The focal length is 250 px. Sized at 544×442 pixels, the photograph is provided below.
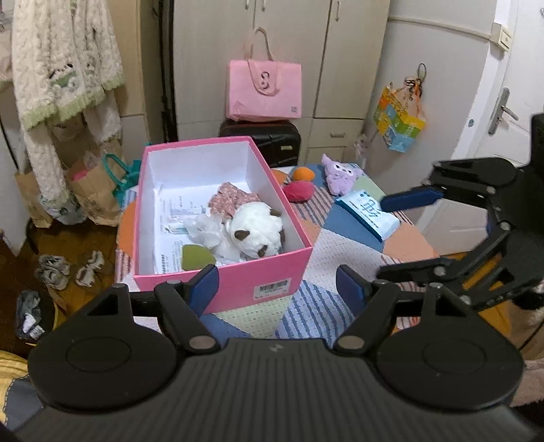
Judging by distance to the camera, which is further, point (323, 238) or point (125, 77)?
point (125, 77)

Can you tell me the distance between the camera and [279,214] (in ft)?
1.195

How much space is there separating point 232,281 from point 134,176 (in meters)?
0.964

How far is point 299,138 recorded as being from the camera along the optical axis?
1.070m

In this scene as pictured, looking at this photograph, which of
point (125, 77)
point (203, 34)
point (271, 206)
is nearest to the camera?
point (271, 206)

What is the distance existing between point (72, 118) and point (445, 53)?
1713 millimetres

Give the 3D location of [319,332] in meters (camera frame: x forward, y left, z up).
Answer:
(0.309, -0.060, -0.165)

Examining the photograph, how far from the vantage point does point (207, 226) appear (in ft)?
1.209

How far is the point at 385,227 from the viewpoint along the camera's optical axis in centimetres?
46.2

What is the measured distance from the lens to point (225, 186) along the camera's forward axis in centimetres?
45.9

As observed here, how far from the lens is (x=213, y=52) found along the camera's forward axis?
90.2 centimetres

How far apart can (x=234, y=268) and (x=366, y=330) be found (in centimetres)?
20.6

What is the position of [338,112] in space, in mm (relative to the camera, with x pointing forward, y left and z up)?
(1284, -346, 529)

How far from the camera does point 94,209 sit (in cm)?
93.5

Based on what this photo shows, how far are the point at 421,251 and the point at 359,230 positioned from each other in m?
0.141

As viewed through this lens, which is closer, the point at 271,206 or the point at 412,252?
the point at 271,206

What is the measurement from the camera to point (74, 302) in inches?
33.18

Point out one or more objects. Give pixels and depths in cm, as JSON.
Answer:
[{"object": "purple plush", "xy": [340, 173], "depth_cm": 54.6}, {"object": "black suitcase", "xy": [269, 139], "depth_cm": 102.5}, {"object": "pink bag", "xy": [265, 88], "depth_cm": 97.7}, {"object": "orange ball", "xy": [303, 174], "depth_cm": 53.7}, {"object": "patchwork-covered table", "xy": [343, 252], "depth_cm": 42.6}, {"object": "pink box", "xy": [238, 286], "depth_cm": 28.4}]
